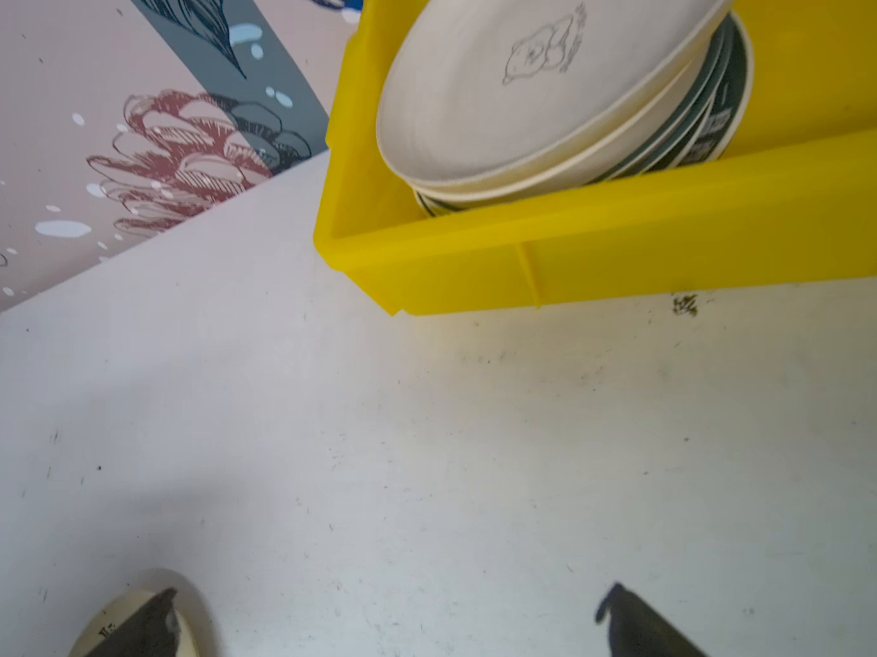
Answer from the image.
Q: Would the gripper's fingertips be past the yellow plastic bin at 859,180 after a 4 cm push forward? True or false?
A: false
Q: Camera-relative depth: does the yellow plastic bin at 859,180 move closer or farther to get to the cream plate at 522,74?
A: farther
Q: Keeping the yellow plastic bin at 859,180 where it is, which way must the cream plate at 522,74 be moved to reach it, right or left?
A: right
Q: Which way, up or down in the image, would the cream plate at 522,74 have to slide to end up at the yellow plastic bin at 859,180?
A: down
